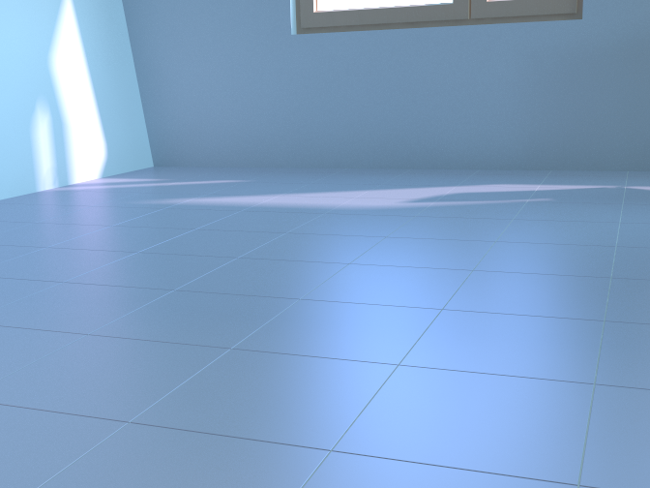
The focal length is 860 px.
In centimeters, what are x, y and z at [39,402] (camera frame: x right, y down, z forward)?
(-51, 28, 149)

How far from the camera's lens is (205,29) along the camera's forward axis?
478cm

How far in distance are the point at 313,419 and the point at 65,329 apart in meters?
0.78

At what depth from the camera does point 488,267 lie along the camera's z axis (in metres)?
2.38

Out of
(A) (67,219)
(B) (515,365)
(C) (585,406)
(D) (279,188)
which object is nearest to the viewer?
(C) (585,406)

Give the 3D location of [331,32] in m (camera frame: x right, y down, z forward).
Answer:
(0.03, -1.13, 4.62)

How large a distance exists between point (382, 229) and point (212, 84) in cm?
223

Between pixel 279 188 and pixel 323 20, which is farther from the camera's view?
pixel 323 20

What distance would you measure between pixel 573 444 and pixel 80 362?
0.95 metres

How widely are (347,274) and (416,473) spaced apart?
117 cm

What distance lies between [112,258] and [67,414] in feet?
4.09

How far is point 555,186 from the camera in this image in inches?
149

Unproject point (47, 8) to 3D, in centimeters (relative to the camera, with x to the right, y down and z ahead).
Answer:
(-139, -118, 428)

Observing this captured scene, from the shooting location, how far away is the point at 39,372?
1.64 m

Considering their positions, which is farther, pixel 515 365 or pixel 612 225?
pixel 612 225

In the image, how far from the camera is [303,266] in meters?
2.45

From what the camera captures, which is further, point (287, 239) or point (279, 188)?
point (279, 188)

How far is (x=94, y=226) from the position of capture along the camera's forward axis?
3189 mm

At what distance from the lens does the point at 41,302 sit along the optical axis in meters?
2.15

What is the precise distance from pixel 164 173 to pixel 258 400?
3.38 meters

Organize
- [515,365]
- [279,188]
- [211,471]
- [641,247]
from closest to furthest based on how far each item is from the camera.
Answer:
[211,471], [515,365], [641,247], [279,188]

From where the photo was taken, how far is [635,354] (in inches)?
65.4

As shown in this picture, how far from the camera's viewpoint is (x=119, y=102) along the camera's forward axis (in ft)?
15.7
